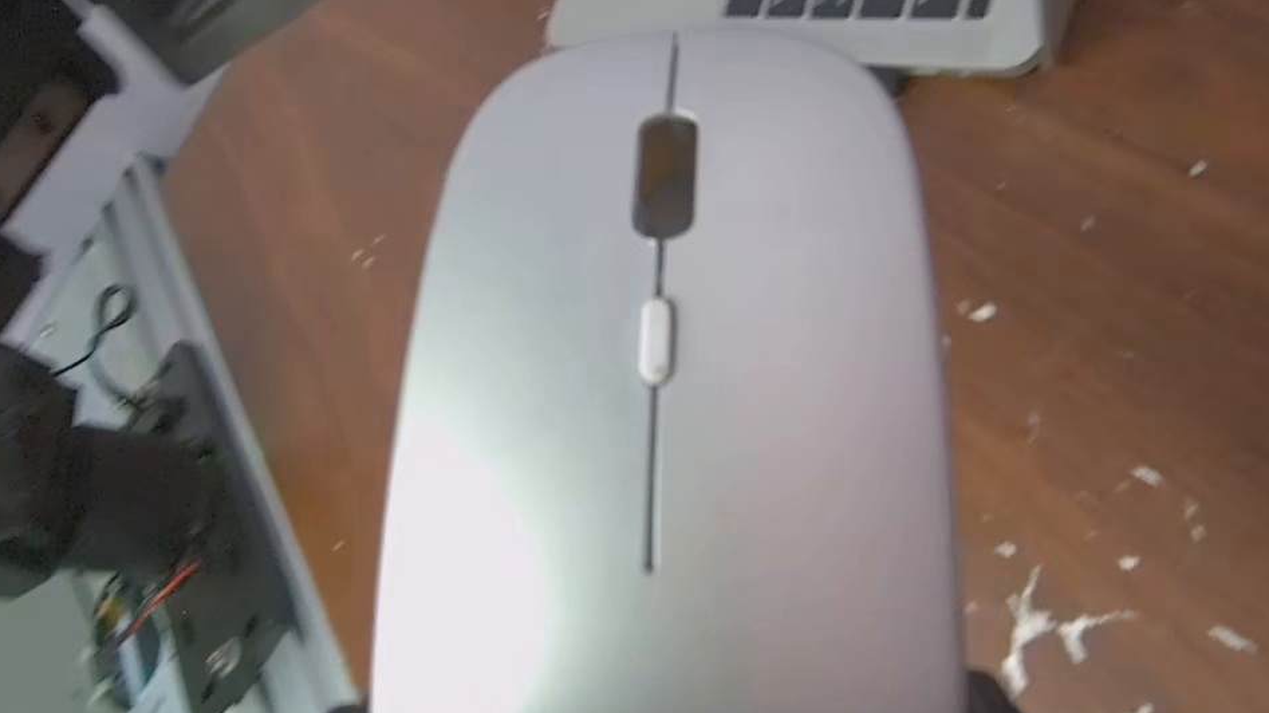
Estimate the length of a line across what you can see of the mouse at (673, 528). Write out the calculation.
Physical size ~ 5.2 cm
Endpoints: (383, 528), (954, 528)
Apparent size = 954 - 383 = 571 px
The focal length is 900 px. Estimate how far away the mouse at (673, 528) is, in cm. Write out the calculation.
Distance from the camera = focal length * physical size / apparent size = 900 * 5.2 / 571 = 8.2 cm
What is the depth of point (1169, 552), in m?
0.205
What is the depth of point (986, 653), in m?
0.222
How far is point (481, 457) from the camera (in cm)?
8.6
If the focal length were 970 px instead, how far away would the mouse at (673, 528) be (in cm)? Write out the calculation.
Distance from the camera = focal length * physical size / apparent size = 970 * 5.2 / 571 = 8.8 cm
